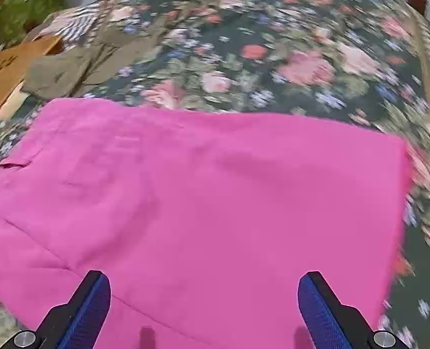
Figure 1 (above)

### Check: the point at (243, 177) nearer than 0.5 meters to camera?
Yes.

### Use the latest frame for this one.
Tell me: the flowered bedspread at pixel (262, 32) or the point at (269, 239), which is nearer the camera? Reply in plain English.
The point at (269, 239), by the look of it.

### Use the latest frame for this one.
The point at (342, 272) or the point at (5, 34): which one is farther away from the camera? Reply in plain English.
The point at (5, 34) lies farther out.

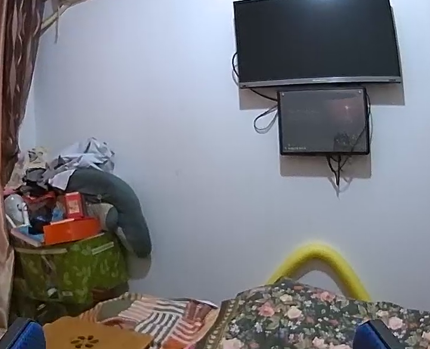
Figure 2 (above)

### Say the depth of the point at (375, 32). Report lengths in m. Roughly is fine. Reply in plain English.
The depth is 1.43 meters.

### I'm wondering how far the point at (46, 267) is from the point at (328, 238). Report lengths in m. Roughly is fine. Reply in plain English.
It's about 1.33 meters.

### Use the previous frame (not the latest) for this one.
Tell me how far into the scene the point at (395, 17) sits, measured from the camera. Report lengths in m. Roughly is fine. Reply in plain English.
It's about 0.40 meters away.

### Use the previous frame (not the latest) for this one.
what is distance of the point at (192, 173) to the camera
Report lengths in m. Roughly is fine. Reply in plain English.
The point at (192, 173) sits about 0.24 meters away.

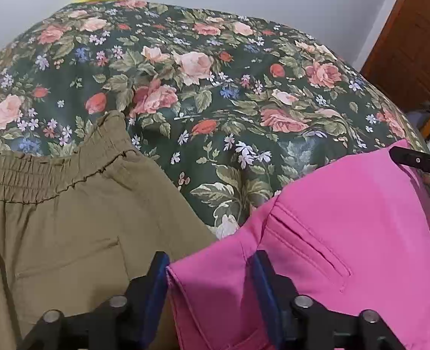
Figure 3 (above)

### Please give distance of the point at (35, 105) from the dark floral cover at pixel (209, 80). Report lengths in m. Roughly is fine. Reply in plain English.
0.23 meters

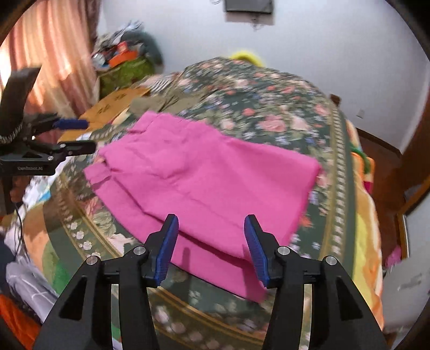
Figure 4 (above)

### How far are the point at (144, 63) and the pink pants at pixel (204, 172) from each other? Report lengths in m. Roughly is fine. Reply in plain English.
Around 1.75 meters, point to point.

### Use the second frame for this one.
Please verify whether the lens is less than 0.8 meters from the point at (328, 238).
No.

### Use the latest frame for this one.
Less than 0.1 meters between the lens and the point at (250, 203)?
No.

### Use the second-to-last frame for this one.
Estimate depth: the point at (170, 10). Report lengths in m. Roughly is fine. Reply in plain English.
0.37 meters from the camera.

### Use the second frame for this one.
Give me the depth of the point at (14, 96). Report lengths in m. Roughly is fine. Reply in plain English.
It's roughly 1.95 meters from the lens.

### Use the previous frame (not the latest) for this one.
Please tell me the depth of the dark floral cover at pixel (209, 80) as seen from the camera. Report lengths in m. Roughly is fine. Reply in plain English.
About 0.29 meters.

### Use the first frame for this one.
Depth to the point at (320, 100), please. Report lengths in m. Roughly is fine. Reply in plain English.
Estimated at 0.30 meters.

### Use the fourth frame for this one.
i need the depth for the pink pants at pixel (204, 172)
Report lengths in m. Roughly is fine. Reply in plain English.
Approximately 0.24 meters.

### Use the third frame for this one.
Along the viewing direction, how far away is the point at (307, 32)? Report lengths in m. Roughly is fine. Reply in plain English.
I'd say 1.35 meters.

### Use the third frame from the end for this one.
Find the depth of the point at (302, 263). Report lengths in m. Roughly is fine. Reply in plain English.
That's 1.64 meters.

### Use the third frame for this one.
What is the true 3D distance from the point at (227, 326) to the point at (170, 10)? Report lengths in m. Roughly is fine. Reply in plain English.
Straight line: 0.49 meters.

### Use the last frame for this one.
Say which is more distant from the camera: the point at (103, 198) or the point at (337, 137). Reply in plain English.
The farther one is the point at (337, 137).

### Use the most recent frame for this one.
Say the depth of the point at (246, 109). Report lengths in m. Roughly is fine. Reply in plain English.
It's 0.38 meters away.

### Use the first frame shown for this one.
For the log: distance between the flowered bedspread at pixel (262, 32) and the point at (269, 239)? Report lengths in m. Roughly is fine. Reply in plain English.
The distance is about 0.30 meters.

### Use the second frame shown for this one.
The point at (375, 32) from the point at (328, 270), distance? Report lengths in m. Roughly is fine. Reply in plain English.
~1.11 meters

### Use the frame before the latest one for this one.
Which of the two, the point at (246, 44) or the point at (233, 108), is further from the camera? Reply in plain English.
That would be the point at (246, 44).

